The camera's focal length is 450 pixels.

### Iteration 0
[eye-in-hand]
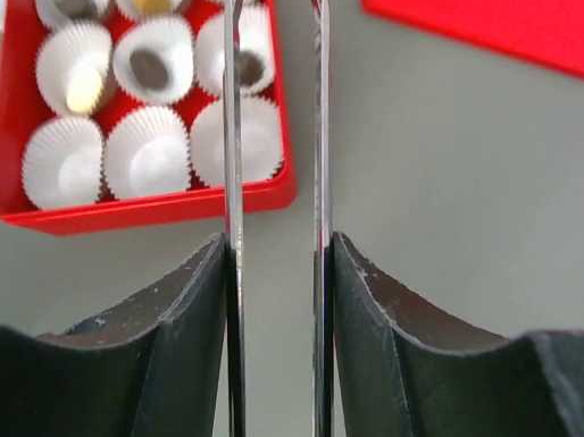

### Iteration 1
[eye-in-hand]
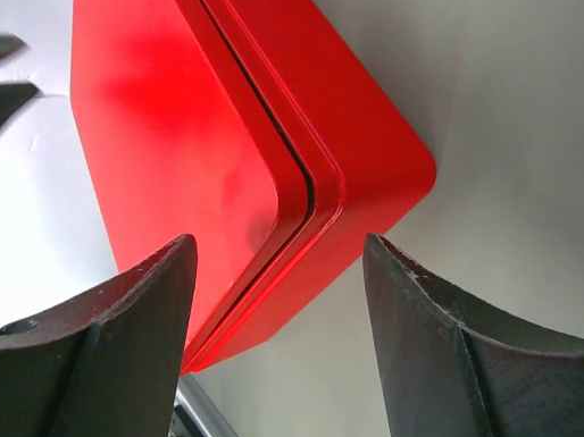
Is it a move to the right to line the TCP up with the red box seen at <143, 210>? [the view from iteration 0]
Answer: No.
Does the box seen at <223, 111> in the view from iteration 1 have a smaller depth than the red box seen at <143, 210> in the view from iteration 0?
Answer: Yes.
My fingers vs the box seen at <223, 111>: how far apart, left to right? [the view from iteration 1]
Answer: Left 20 millimeters.
